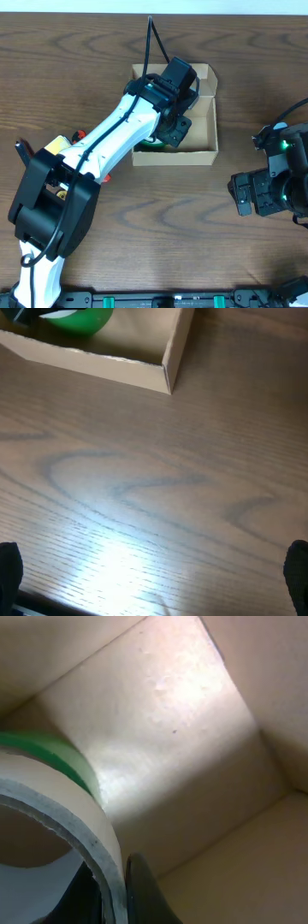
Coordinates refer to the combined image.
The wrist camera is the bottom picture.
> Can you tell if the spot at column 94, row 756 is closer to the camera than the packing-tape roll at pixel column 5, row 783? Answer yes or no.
No
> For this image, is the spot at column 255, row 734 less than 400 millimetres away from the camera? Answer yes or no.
Yes
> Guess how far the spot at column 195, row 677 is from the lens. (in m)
0.165 metres
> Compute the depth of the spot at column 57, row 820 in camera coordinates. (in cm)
6.5 centimetres
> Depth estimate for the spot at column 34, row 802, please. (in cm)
6.3 centimetres
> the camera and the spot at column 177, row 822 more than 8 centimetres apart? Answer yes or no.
Yes
